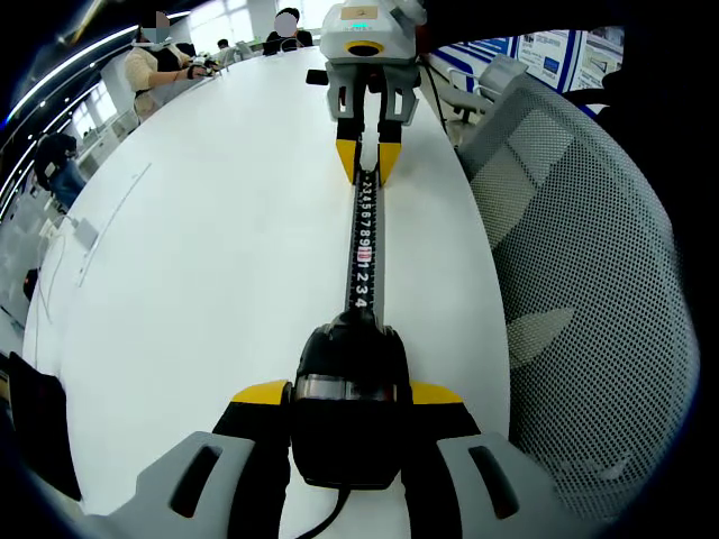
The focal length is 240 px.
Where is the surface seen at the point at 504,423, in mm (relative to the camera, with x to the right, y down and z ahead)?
(115, 116, 128)

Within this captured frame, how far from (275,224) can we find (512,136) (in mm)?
291

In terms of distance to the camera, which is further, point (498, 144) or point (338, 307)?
point (498, 144)

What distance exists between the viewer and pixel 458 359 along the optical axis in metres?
0.157

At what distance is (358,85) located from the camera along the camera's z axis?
0.593ft

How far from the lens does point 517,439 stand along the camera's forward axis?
133mm

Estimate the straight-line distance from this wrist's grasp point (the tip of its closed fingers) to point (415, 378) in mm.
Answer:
56

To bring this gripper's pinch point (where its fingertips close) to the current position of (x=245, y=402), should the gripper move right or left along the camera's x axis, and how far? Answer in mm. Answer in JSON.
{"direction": "left", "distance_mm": 48}

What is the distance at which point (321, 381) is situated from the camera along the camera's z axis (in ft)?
0.255

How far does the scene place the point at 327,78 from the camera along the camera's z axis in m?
0.209

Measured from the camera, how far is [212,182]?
0.266 metres

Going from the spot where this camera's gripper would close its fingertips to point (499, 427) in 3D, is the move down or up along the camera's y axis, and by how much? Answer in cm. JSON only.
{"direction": "down", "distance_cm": 5.8}

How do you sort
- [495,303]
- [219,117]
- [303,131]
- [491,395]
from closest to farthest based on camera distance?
[491,395]
[495,303]
[303,131]
[219,117]

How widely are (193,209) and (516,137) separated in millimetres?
403

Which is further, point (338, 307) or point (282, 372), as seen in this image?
point (338, 307)

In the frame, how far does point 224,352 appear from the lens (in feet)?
0.529

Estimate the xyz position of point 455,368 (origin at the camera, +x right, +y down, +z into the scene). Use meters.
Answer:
(0.074, 0.070, 0.154)

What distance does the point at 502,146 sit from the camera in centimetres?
22.1

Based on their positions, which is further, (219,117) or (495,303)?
(219,117)

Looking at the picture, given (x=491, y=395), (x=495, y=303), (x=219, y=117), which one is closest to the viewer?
(x=491, y=395)

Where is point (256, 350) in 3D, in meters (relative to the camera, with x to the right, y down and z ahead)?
(-0.074, 0.058, 0.163)

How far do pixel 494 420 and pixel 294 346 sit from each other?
0.537 feet

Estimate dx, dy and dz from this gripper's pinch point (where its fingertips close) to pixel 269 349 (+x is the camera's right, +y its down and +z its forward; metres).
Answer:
(-0.067, -0.002, 0.048)

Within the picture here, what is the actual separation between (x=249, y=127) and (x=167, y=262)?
0.949 feet

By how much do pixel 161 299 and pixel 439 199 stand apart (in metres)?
0.311

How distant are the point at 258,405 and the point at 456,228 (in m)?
0.217

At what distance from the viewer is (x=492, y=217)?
0.767 ft
